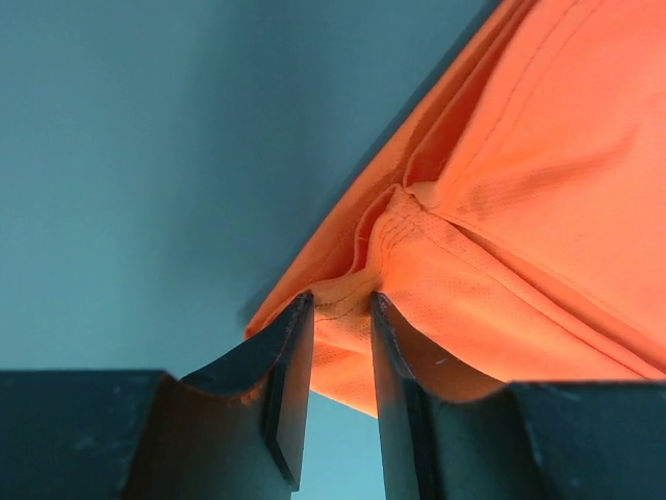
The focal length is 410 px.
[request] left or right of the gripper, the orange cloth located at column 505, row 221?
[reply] I'm going with right.
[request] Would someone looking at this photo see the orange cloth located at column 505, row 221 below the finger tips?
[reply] No.
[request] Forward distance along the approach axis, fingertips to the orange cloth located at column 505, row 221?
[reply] Still 1.6 centimeters.
